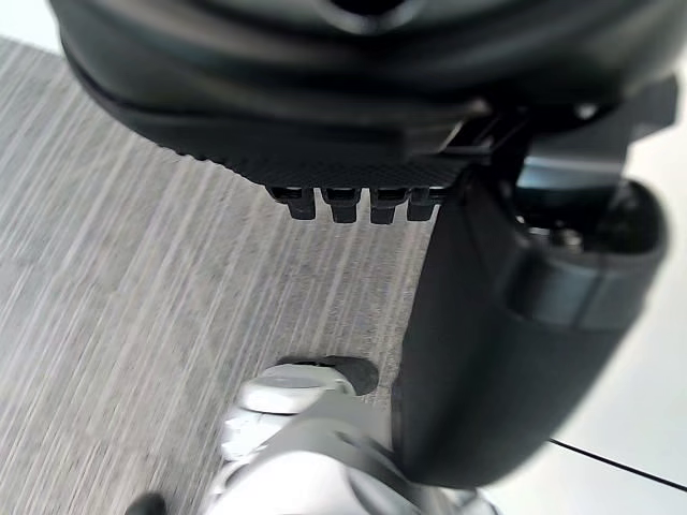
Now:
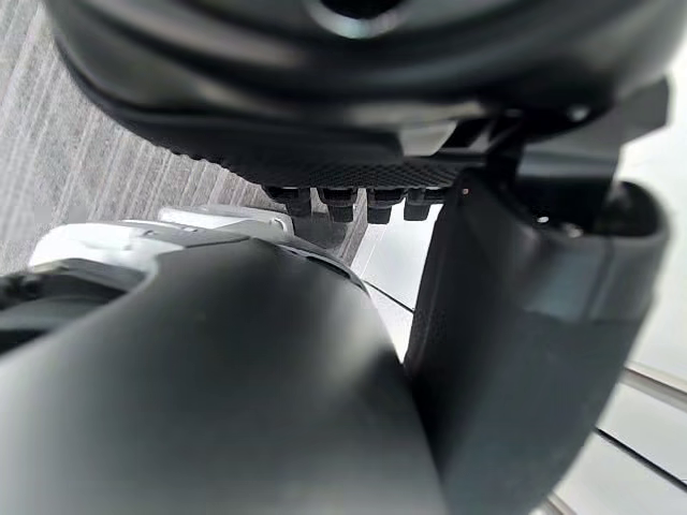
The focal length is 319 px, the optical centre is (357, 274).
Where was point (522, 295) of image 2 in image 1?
moved
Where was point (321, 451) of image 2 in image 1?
out of view
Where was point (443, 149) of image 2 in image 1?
on the gripper
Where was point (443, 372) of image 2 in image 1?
on the gripper
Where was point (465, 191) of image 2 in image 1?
on the gripper
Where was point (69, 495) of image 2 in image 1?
out of view
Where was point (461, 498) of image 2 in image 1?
out of view
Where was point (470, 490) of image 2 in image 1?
out of view
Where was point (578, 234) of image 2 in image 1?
on the gripper
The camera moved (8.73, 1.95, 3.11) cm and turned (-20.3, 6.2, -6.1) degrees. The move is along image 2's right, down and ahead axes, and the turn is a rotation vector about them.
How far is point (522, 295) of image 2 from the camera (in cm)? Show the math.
In image 1: it moved, so can't triangulate
Depth ~ 4.7 cm
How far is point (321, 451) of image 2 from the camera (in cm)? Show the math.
In image 1: out of view, so can't triangulate
Depth ~ 5.5 cm
